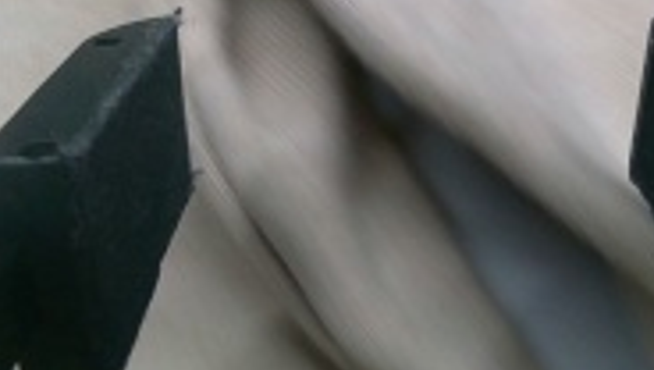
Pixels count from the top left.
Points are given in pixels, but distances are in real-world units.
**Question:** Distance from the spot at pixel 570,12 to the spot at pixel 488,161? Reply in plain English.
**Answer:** Straight-line distance, the spot at pixel 488,161 to the spot at pixel 570,12: 4.7 cm.

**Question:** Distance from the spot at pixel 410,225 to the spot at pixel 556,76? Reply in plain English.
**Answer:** Straight-line distance, the spot at pixel 556,76 to the spot at pixel 410,225: 4.2 cm.

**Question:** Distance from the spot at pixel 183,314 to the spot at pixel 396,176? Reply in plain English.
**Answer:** Straight-line distance, the spot at pixel 396,176 to the spot at pixel 183,314: 4.2 cm.

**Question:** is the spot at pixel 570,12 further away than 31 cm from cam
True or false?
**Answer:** false

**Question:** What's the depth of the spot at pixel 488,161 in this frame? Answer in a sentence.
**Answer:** The spot at pixel 488,161 has a depth from the camera of 12.9 cm.

